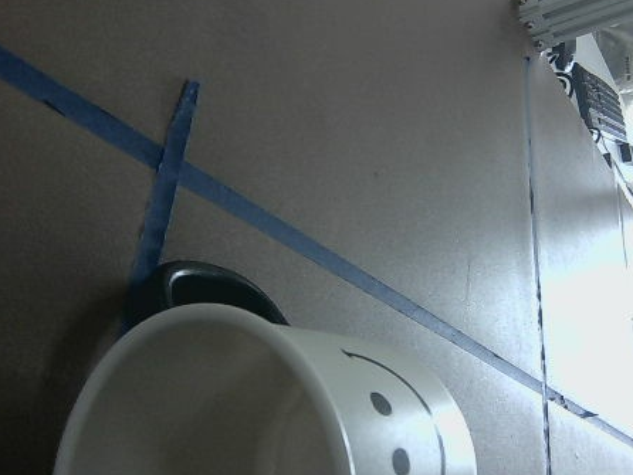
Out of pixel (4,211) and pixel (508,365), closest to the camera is pixel (4,211).
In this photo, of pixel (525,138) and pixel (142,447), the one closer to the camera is pixel (142,447).
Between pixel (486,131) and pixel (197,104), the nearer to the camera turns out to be pixel (197,104).
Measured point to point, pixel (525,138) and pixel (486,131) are 111 mm apart.
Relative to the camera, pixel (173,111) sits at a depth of 250 mm.
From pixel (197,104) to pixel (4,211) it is 91 mm.
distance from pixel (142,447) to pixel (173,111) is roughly 120 mm
